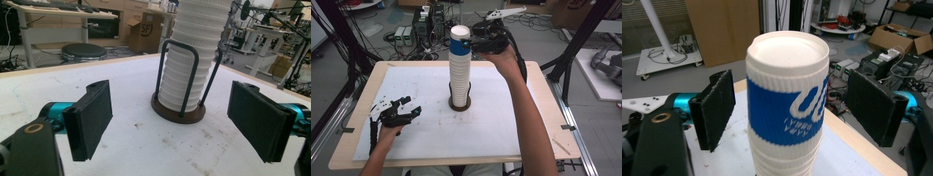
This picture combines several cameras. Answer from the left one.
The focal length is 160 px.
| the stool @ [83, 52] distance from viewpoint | 112.0 cm |
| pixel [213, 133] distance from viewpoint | 26.5 cm |
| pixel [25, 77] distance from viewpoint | 31.6 cm |
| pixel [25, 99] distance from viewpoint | 26.1 cm |
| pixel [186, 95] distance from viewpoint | 25.3 cm |
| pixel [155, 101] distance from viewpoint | 30.1 cm |
